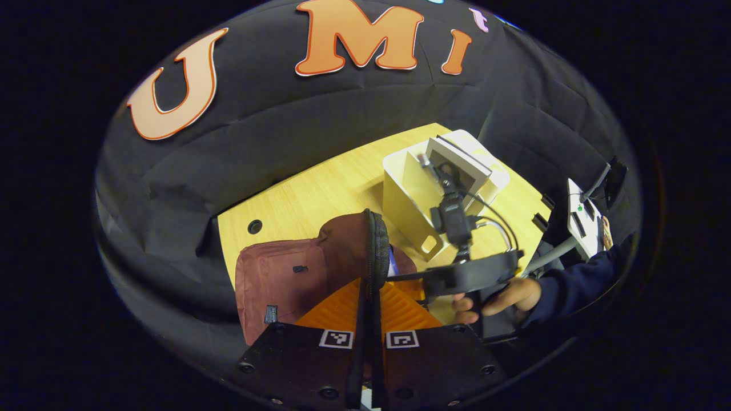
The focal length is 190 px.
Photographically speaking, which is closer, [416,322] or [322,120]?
[416,322]

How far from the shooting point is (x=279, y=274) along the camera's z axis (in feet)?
1.119

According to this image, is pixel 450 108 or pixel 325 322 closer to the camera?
pixel 325 322

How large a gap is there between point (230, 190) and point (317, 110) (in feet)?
1.288

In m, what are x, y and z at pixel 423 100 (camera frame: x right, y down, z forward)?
(0.219, -0.465, 0.545)

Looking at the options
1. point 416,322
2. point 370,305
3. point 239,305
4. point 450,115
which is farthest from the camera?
point 450,115

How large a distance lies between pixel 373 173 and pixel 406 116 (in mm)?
311

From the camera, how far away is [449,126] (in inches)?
33.64

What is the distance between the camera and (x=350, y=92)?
0.406 metres

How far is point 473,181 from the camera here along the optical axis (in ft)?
1.035

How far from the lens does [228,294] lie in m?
0.460

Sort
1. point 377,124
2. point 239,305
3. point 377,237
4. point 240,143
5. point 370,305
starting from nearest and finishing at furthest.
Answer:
1. point 370,305
2. point 377,237
3. point 239,305
4. point 240,143
5. point 377,124

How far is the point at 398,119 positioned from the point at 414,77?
0.224 meters

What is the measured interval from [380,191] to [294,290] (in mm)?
413

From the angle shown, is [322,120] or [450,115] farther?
[450,115]

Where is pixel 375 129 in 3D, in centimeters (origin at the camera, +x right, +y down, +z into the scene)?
(4.0, -34.7, 63.4)

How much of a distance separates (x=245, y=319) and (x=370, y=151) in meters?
0.739

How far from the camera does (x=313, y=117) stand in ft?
1.403

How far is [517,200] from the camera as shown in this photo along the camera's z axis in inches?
20.90

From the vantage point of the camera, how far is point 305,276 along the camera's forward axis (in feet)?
1.137

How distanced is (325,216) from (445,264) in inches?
14.63

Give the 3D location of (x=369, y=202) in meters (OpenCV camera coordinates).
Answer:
(0.015, -0.023, 0.556)

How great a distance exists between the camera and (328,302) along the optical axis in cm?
10.0
